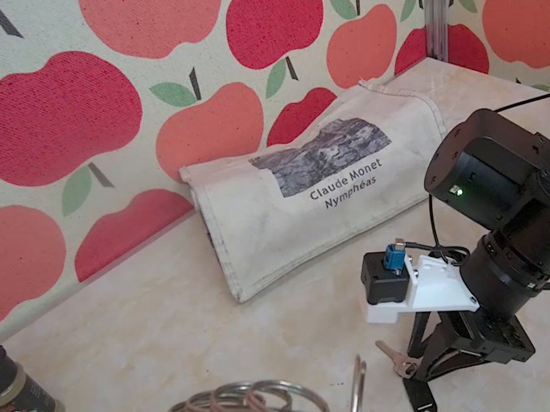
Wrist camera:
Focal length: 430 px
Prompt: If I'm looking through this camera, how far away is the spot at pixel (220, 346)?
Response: 51.3 centimeters

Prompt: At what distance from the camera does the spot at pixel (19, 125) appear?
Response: 57.3 centimeters

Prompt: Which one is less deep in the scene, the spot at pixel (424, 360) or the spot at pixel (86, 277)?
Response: the spot at pixel (424, 360)

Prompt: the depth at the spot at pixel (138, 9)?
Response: 59.2 centimeters

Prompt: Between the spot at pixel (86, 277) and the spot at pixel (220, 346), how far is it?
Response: 28.3 centimeters

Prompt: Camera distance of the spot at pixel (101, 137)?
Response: 62.8 centimeters

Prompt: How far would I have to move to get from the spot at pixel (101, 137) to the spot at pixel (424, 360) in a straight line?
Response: 49.1 centimeters

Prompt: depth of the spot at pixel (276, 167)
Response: 57.8 centimeters

